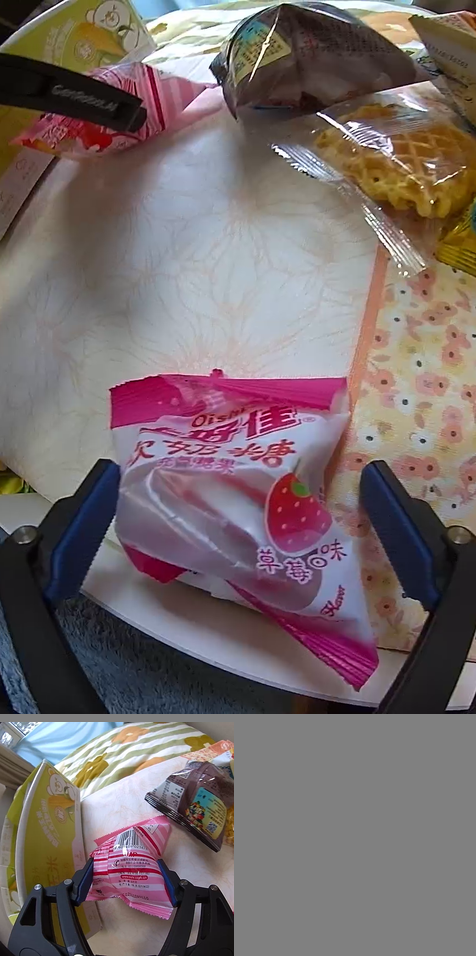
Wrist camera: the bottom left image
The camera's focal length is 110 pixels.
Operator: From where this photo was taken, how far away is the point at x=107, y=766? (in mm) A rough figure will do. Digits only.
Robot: 507
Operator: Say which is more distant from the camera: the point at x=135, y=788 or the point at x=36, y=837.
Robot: point at x=135, y=788
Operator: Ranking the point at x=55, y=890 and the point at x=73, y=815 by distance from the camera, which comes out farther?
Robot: point at x=73, y=815
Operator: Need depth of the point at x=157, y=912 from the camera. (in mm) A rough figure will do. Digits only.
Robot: 78
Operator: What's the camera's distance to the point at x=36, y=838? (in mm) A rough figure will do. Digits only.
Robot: 101
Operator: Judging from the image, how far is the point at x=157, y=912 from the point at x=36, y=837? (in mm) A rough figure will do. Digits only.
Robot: 145
